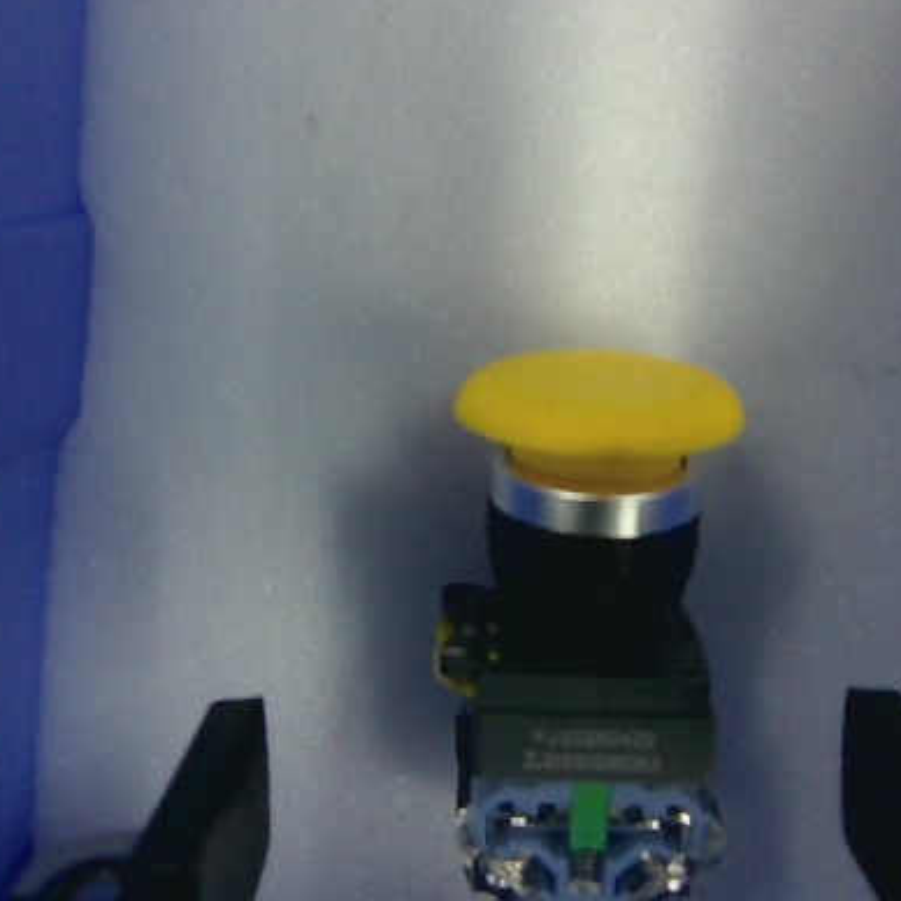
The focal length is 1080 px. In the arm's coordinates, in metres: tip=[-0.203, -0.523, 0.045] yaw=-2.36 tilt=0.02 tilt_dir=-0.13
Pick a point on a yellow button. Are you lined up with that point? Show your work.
Yellow button: pixel (584, 419)
Where the gripper would land: (550, 732)
Error right in the picture ≈ 0.004 m
Error up in the picture ≈ 0.050 m
Picture right, in the arm's axes = (cos(yaw), sin(yaw)) = (cos(-2.36), sin(-2.36)) = (-0.710, -0.704)
Picture up, in the arm's axes = (-sin(yaw), cos(yaw)) = (0.704, -0.710)
Move = error right · picture right + error up · picture up = 0.004 · (-0.710, -0.704) + 0.050 · (0.704, -0.710) = (0.032, -0.038) m
Target = tip + move = (-0.203, -0.523) + (0.032, -0.038) = (-0.171, -0.561) m
Length of the move = √(0.032² + (-0.038)²) = 0.050 m
Lined up (within 0.02 m)? 0.050 ≥ 0.02, so no
